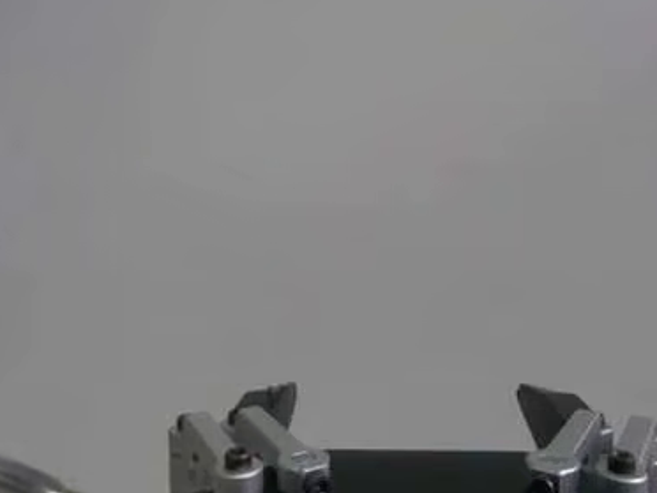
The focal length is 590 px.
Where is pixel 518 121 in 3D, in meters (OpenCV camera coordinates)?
(0.161, -0.106, 0.486)

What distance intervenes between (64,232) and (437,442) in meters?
0.57

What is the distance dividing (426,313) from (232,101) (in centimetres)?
34.7

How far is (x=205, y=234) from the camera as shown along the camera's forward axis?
2.152 feet

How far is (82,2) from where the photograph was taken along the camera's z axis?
2.930 feet

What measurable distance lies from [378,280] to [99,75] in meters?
0.54

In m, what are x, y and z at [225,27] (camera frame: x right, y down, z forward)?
(-0.121, -0.260, 0.717)

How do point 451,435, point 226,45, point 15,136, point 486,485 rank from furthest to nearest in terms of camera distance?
point 15,136 → point 226,45 → point 451,435 → point 486,485

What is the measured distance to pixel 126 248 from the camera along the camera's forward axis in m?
0.72

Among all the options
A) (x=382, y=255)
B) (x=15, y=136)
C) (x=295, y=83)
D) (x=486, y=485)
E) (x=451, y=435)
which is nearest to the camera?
(x=486, y=485)

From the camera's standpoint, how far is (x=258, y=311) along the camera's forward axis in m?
0.59

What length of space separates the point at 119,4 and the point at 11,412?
560 mm

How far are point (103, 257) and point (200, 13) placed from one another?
323 millimetres

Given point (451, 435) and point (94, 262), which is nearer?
point (451, 435)

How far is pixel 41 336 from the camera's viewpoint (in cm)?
77.1

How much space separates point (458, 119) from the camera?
518 mm

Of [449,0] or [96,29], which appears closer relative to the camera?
[449,0]

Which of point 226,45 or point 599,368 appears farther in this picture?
point 226,45

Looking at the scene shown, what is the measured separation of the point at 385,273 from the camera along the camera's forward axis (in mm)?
523

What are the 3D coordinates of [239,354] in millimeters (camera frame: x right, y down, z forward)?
(-87, 108, 591)

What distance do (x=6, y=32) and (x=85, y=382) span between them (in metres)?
0.61

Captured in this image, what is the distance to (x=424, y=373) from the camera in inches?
18.95

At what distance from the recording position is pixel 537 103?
18.94 inches
